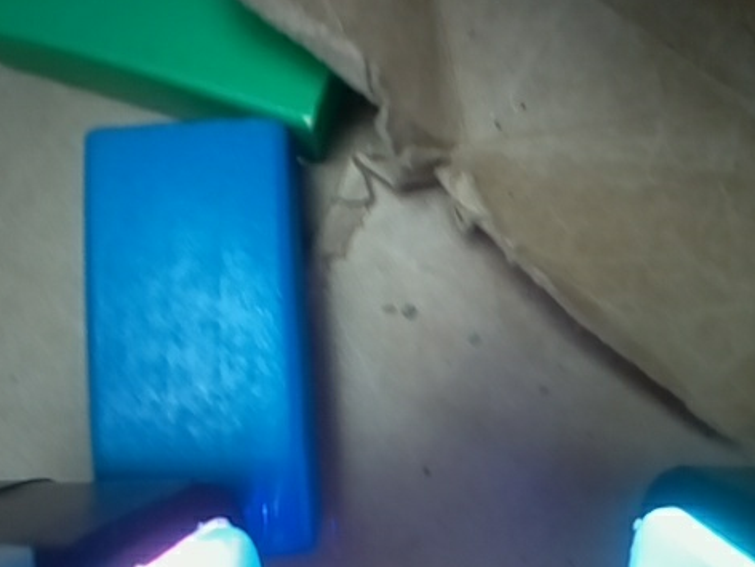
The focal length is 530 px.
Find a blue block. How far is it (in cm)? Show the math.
Location: (199, 354)
Opposite edges: (88, 345), (305, 334)
Apparent span = √((305 - 88)² + (345 - 334)²) = 217 px
Actual span ≈ 2.9 cm
Depth = focal length · actual span / apparent span = 530 · 2.9 / 217 = 7.1 cm
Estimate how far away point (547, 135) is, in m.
0.091
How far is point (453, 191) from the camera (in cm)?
8.2
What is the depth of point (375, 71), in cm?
7.0
